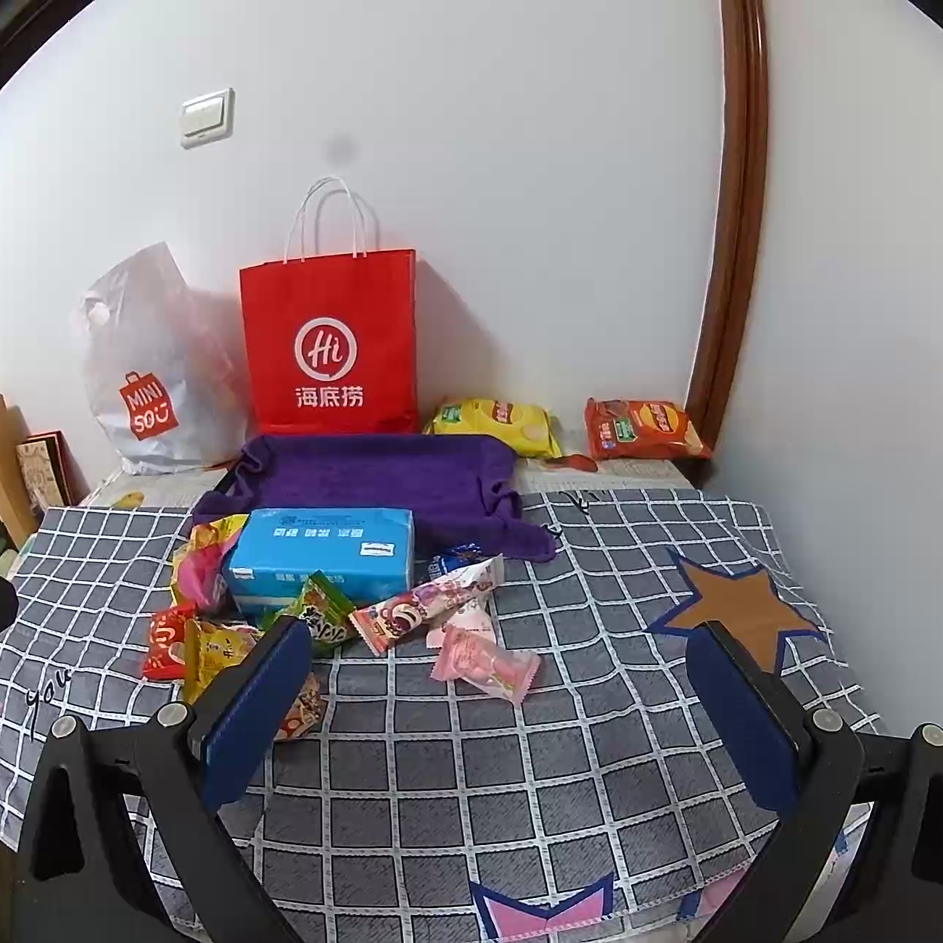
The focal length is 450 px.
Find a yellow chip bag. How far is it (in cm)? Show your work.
Pixel: (524, 427)
Edge pixels: (439, 409), (553, 437)
Span in the image = √((553 − 439)² + (437 − 409)²) = 117 px
Real span ≈ 16.6 cm
Distance from the camera = focal length × real span / span in the image = 450 × 16.6 / 117 = 63.8 cm
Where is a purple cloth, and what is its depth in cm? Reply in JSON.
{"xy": [459, 495], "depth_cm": 50.5}
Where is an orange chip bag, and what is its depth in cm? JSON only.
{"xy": [620, 427], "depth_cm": 64.7}
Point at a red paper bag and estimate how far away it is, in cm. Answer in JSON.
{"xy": [330, 339], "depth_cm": 51.0}
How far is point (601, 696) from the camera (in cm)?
28.9
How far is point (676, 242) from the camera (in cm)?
57.2
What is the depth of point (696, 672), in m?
0.097
